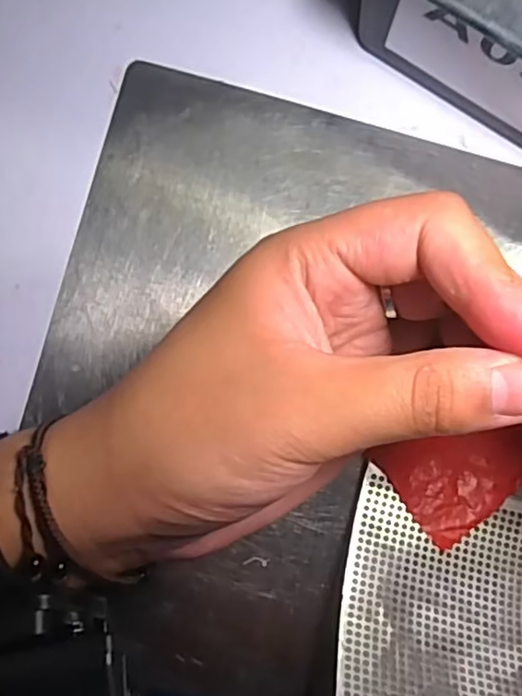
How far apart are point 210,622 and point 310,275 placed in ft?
0.546

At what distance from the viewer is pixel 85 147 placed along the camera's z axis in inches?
11.35

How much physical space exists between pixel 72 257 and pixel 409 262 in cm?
17.0

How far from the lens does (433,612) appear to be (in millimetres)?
242

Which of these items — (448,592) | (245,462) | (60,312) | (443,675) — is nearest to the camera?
(245,462)

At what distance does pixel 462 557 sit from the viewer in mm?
255

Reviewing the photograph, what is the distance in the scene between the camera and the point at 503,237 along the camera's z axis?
289 mm

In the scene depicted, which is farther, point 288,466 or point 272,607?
point 272,607

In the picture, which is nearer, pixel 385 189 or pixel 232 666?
pixel 232 666

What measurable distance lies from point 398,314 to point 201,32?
0.608ft

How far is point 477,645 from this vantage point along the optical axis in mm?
236

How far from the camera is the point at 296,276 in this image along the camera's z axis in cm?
17.2

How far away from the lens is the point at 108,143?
290 mm

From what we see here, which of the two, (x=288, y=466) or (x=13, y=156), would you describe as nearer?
(x=288, y=466)

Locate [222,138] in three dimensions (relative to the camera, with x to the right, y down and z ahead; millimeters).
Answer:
(-17, -95, 291)

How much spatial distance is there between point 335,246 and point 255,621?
0.173 m

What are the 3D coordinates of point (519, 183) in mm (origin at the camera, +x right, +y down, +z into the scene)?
(122, -76, 296)

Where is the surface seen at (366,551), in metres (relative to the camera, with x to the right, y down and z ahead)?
(0.044, 0.086, 0.252)

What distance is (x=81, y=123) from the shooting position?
291 mm

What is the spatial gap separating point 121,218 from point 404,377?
0.177 meters

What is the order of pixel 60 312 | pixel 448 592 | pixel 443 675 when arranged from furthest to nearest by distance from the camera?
pixel 60 312 → pixel 448 592 → pixel 443 675

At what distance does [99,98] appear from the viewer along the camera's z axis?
293 mm

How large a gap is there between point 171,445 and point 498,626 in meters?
0.172
